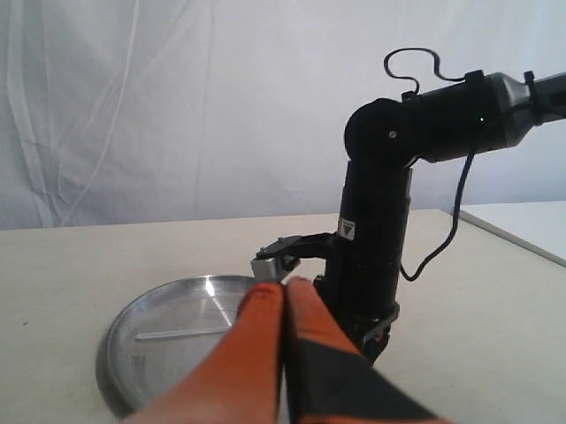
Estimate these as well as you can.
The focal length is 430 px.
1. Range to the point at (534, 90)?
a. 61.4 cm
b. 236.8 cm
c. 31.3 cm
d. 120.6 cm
c.
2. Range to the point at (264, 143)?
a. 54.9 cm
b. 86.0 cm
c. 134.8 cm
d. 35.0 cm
b.
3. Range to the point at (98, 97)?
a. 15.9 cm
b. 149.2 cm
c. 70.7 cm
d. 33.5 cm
c.
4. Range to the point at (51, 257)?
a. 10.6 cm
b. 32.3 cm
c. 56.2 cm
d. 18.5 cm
c.
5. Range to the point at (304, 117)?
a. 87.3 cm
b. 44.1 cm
a.
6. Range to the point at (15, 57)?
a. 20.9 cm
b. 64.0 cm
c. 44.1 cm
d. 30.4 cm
b.
